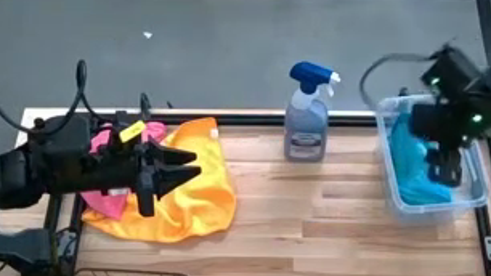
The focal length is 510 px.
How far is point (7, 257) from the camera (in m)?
0.881
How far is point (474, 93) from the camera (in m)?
0.711
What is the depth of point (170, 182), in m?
0.753
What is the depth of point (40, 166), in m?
0.680
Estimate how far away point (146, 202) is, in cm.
68.8
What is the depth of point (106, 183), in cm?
72.8
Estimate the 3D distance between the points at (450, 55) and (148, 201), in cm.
47.4
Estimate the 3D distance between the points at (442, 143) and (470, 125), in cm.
8.3
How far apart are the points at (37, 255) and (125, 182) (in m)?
0.287
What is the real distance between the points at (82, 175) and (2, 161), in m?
0.108
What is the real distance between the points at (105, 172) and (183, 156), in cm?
12.5
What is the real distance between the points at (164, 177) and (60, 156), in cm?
15.2
